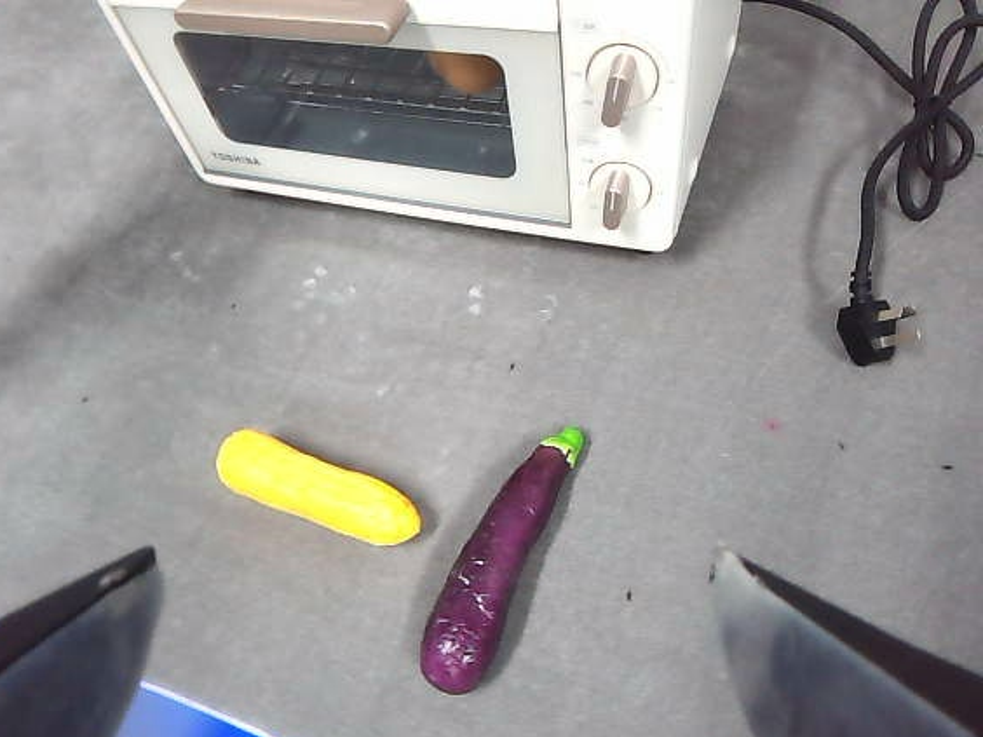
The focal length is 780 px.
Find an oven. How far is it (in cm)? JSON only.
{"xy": [670, 72], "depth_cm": 38.7}
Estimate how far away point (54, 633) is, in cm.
9.6
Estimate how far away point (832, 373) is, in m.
0.464
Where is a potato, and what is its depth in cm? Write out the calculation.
Pixel: (464, 72)
Edge pixels: (436, 71), (502, 77)
Size in the image = √((502 - 436)² + (77 - 71)²) = 66 px
Physical size ≈ 3.8 cm
Distance = focal length × physical size / size in the image = 780 × 3.8 / 66 = 44.9 cm
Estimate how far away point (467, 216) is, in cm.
53.4
